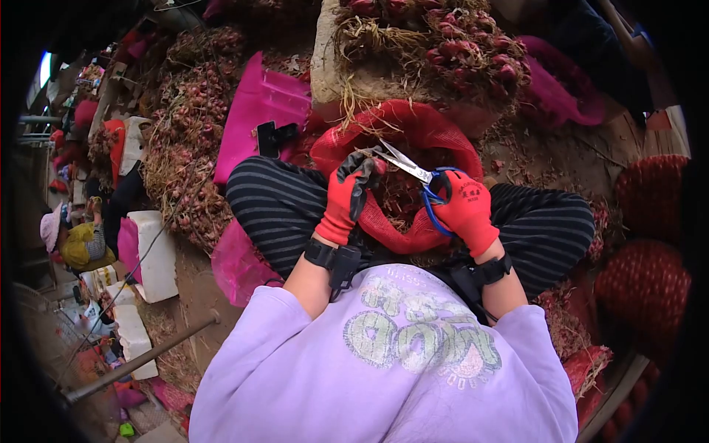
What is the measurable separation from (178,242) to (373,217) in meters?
1.203

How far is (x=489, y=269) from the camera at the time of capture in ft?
0.957

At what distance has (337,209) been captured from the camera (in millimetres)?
353

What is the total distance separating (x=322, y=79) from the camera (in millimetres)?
453

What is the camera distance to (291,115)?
2.530 feet

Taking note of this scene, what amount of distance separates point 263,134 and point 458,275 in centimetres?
79.5

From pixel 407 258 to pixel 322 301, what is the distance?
0.461 meters

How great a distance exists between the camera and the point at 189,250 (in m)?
1.003

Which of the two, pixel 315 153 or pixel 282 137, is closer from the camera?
pixel 315 153

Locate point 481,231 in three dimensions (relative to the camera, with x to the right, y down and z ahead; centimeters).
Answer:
(19.3, 2.1, 29.7)

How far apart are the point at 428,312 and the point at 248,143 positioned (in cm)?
85.5

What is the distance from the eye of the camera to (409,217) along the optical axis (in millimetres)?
587

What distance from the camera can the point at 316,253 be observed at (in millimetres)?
355

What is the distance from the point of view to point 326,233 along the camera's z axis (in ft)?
1.174

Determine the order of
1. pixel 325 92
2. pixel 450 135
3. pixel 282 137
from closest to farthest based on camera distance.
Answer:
pixel 450 135
pixel 325 92
pixel 282 137

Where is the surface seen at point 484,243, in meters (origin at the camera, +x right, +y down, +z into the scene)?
(0.199, 0.041, 0.296)

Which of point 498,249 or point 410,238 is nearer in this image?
point 498,249

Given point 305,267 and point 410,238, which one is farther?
point 410,238

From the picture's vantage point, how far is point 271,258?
1.268 feet

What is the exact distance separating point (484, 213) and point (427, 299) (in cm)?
15.8

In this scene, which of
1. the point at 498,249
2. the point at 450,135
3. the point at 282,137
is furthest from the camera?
the point at 282,137

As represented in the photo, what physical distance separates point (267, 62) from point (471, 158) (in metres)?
0.966

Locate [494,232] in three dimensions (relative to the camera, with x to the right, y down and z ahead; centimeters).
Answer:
(22.0, 2.5, 30.1)
